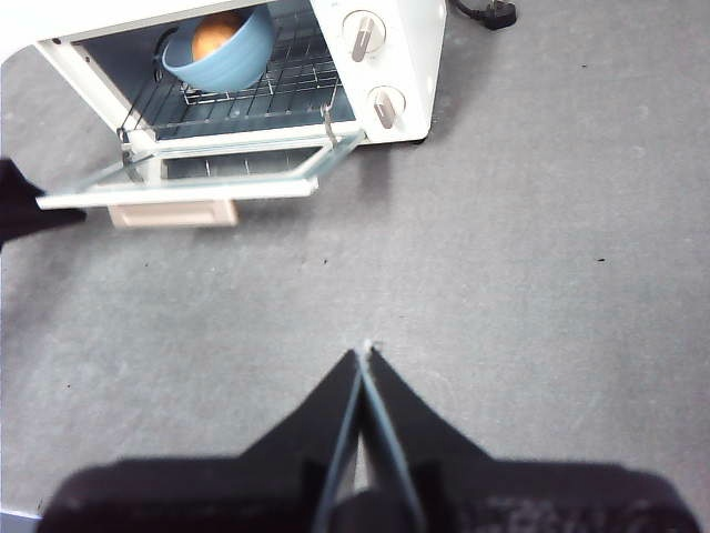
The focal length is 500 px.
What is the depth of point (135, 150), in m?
0.599
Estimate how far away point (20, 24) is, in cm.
45.4
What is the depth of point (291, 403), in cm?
42.4
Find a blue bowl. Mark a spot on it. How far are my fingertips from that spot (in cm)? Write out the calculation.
Where the fingertips would meet: at (363, 361), depth ≈ 13.4 cm
Blue bowl: at (235, 66), depth ≈ 46.5 cm
Forward = object depth - fingertip depth = 46.5 - 13.4 = 33.1 cm
Right of the fingertips ≈ -11.8 cm
Down from the fingertips ≈ -21.0 cm
Total distance = √(forward² + right² + down²) = √(33.1² + (-11.8)² + (-21.0)²) = 40.9 cm
